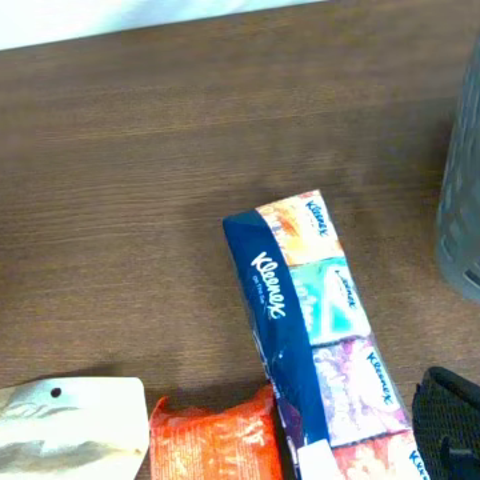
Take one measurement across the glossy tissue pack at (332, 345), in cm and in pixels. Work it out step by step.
Physical size ≈ 6.7 cm
Endpoints: (266, 368), (371, 333)
Size in the image = √((371 - 266)² + (368 - 333)²) = 111 px
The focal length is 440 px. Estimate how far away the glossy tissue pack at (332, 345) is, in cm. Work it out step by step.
Distance from the camera = focal length × physical size / size in the image = 440 × 6.7 / 111 = 26.6 cm
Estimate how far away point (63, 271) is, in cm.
36.8
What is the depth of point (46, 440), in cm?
29.6
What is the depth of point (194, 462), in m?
0.264
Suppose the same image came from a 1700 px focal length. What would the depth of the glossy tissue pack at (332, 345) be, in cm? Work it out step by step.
Distance from the camera = focal length × physical size / size in the image = 1700 × 6.7 / 111 = 102.6 cm
